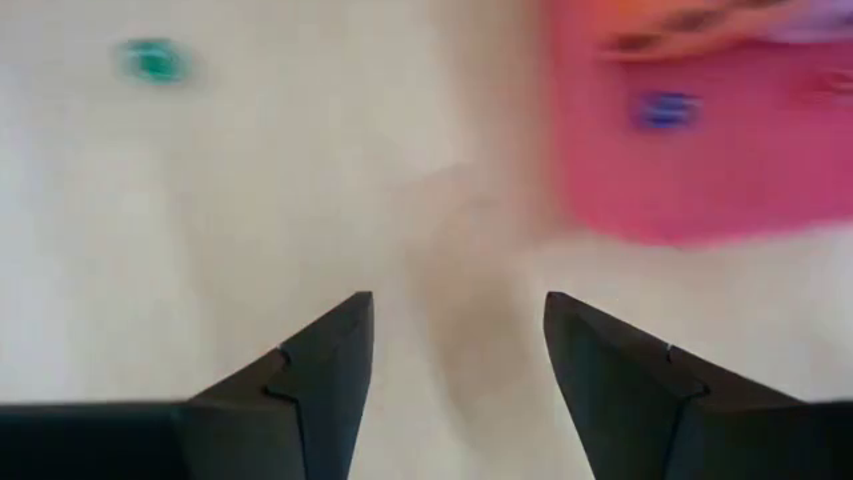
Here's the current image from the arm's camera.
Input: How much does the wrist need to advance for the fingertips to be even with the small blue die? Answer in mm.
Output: 102
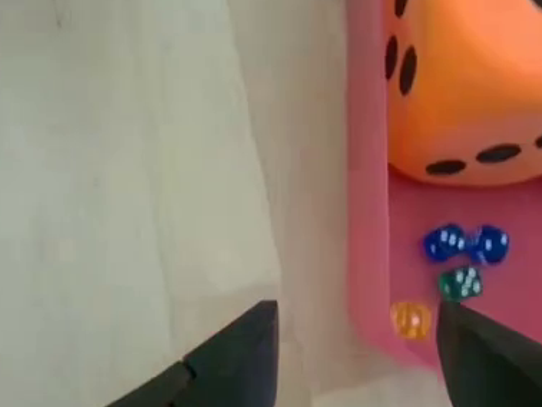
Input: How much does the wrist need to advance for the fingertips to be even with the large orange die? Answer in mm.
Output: 61
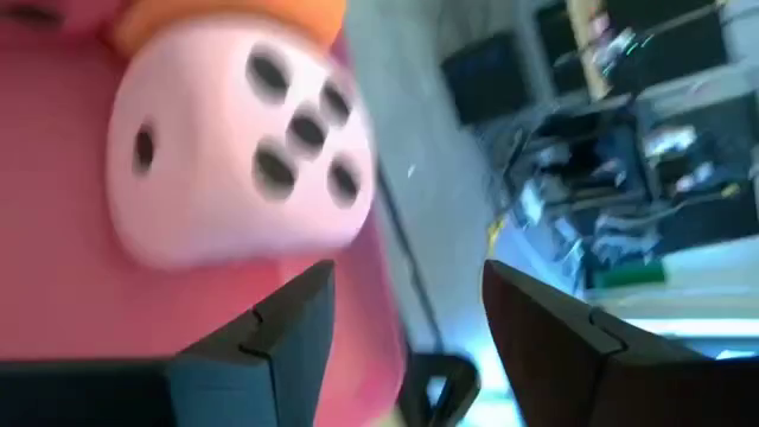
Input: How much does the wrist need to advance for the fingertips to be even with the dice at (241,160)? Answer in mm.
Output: 34
